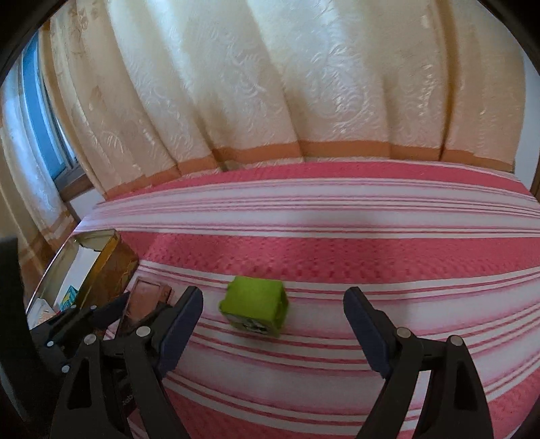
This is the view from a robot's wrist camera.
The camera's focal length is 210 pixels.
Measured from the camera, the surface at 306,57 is 8.4 inches away.
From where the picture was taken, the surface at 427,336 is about 4.1 inches away.
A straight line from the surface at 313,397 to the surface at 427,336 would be 3.6 inches long.
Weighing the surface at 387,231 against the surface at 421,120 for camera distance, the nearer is the surface at 387,231.
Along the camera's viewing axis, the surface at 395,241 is 6.8 inches out.
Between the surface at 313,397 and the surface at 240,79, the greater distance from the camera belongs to the surface at 240,79.
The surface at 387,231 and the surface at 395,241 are 0.6 inches apart.
